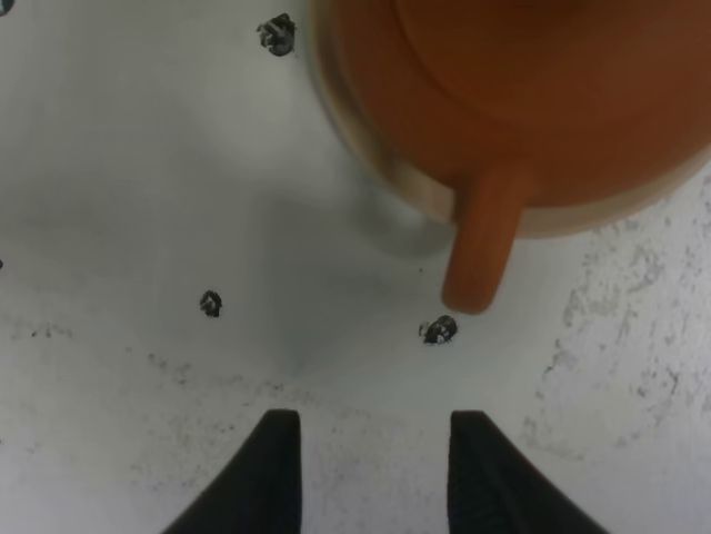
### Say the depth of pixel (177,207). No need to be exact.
Approx. 19 cm.

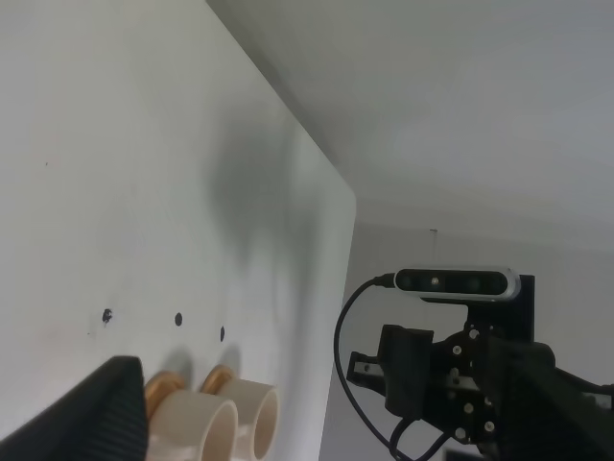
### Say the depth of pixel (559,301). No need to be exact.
Approx. 91 cm.

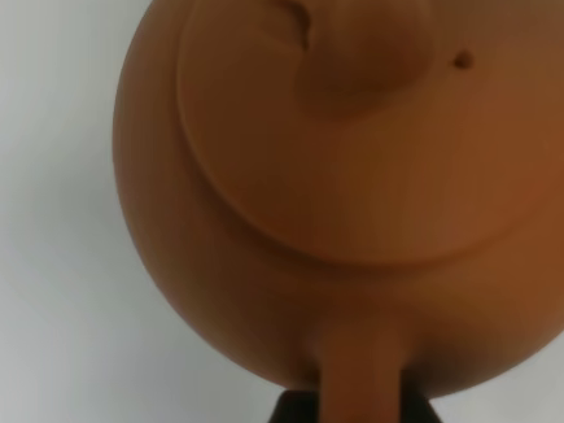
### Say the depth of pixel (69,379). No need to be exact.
Approx. 26 cm.

